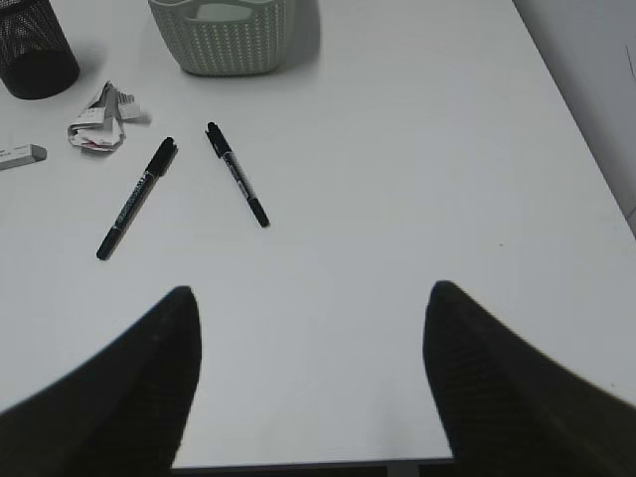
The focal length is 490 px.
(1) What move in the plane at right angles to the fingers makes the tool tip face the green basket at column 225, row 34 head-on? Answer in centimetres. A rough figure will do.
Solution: Correction is 8 cm to the left and 4 cm up.
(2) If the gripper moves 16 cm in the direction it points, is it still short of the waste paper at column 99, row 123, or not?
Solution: Yes
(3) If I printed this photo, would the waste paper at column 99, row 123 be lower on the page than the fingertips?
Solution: No.
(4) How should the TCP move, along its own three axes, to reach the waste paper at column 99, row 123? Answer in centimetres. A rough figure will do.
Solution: The TCP reaches the waste paper at column 99, row 123 after a tool-frame translation of 20 cm to the left, 4 cm down and 37 cm forward.
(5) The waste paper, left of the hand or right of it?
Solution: Left, judging by the image.
